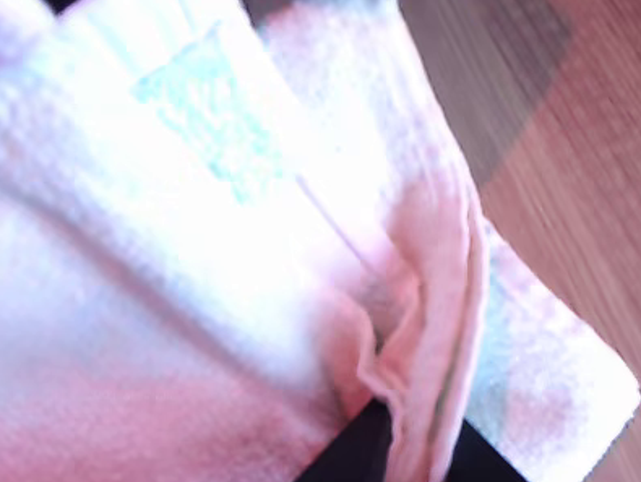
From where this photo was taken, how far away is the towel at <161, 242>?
Roughly 0.140 meters from the viewpoint.
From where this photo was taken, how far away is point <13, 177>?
Roughly 0.140 meters from the viewpoint.
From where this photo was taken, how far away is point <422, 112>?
Roughly 0.160 meters from the viewpoint.
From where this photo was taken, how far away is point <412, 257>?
Roughly 0.144 meters from the viewpoint.
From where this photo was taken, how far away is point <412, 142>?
Roughly 0.156 meters from the viewpoint.
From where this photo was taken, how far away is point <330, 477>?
Roughly 0.097 meters from the viewpoint.
